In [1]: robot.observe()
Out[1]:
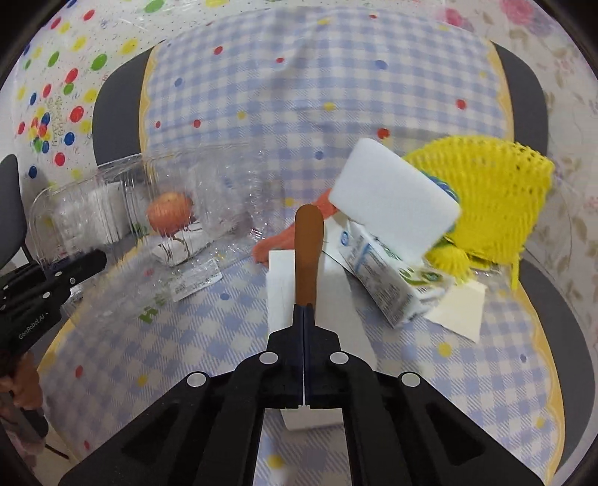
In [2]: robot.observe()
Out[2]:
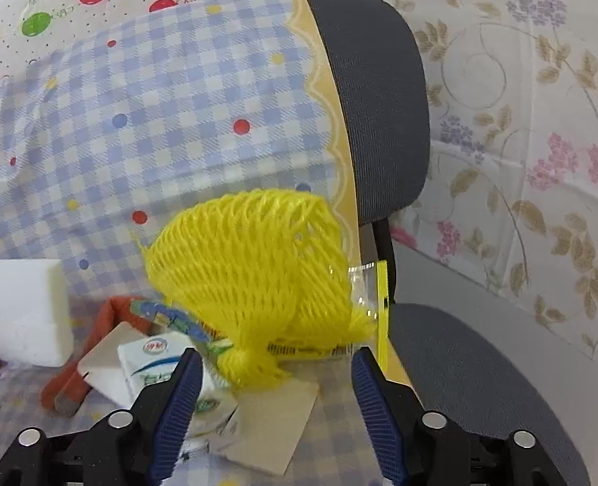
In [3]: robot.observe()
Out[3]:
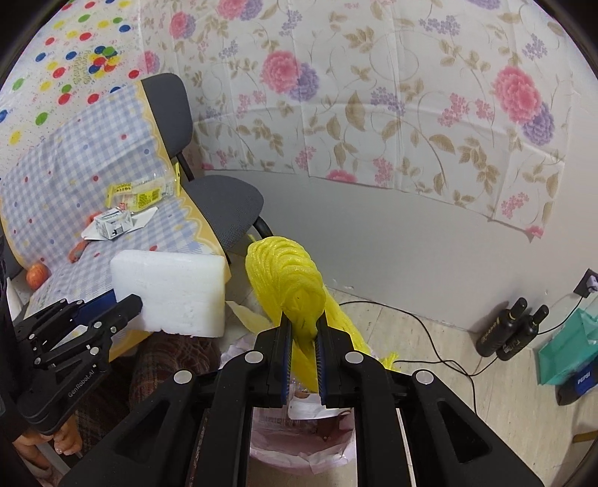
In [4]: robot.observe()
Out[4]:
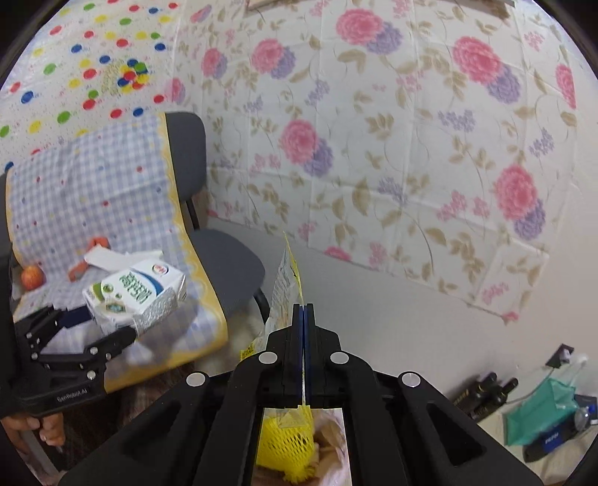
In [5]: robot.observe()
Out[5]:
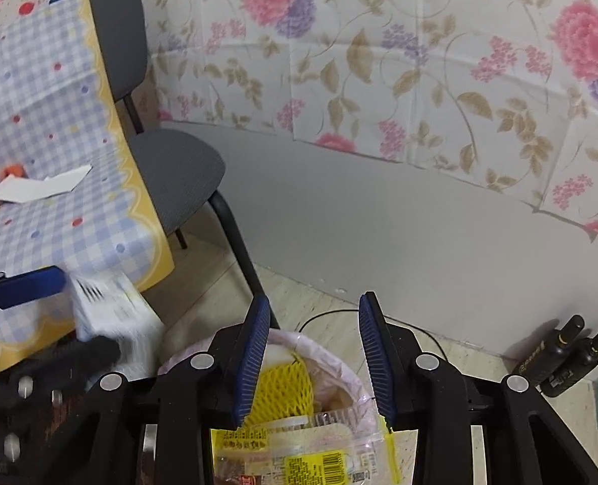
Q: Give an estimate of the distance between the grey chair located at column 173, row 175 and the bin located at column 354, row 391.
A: 34.4 centimetres.
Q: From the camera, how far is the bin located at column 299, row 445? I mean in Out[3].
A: 30.7 centimetres.
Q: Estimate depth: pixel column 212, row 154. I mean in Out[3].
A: 68.0 centimetres.
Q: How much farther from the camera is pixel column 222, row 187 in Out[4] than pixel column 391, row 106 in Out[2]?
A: 41.4 centimetres.
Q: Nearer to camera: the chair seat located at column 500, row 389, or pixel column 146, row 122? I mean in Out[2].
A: The chair seat located at column 500, row 389.
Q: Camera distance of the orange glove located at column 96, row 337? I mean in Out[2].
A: 28.0 centimetres.
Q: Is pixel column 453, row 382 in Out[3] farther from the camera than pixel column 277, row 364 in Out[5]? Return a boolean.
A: True
